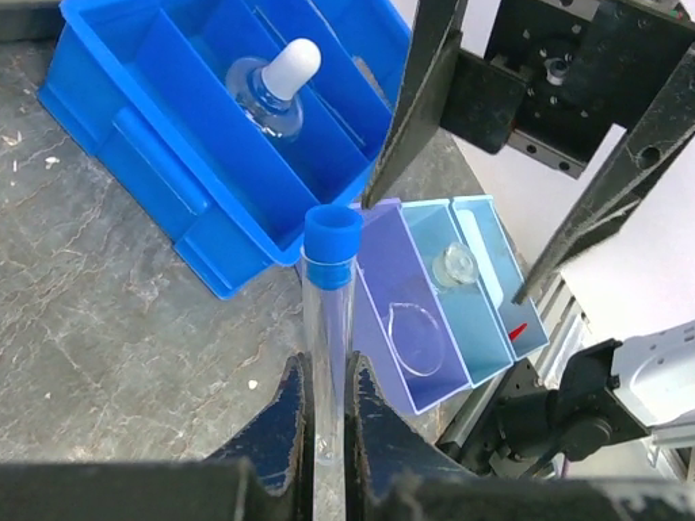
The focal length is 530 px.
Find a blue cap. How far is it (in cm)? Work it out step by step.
Position in the image: (333, 228)
Edges: (323, 289), (336, 206)
Apparent size = √((336 − 323)² + (289 − 206)²) = 84 px
Real size ≈ 1.9 cm
Depth = focal length × real size ÷ apparent size = 530 × 1.9 ÷ 84 = 12.0 cm
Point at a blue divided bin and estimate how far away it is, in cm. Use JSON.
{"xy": [146, 50], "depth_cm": 39.1}
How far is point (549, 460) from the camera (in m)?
0.52
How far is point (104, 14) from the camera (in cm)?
31.7
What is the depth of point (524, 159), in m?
0.72
